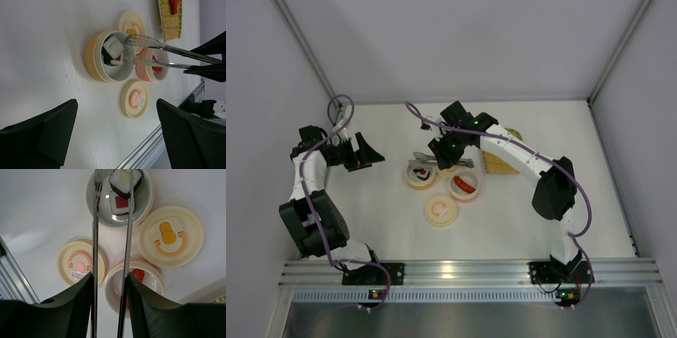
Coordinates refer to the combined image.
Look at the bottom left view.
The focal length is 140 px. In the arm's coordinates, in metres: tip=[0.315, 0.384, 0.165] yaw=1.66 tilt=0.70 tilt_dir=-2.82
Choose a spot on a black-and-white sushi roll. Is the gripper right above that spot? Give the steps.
Black-and-white sushi roll: at (119, 204)
Spot straight below the gripper: (123, 250)
Gap right in the picture: about -0.005 m
Gap up in the picture: about 0.088 m
Picture right, in the arm's axes = (cos(yaw), sin(yaw)) = (cos(1.66), sin(1.66)) = (-0.089, 0.996)
Picture up, in the arm's axes = (-sin(yaw), cos(yaw)) = (-0.996, -0.089)
Move = gap right * picture right + gap up * picture up = -0.005 * (-0.089, 0.996) + 0.088 * (-0.996, -0.089) = (-0.087, -0.013) m
New position = tip + move = (0.315, 0.384) + (-0.087, -0.013) = (0.228, 0.371) m
Length of the move = sqrt((-0.087)^2 + (-0.013)^2) = 0.088 m
Lined up (within 0.02 m)? 0.088 >= 0.02, so no
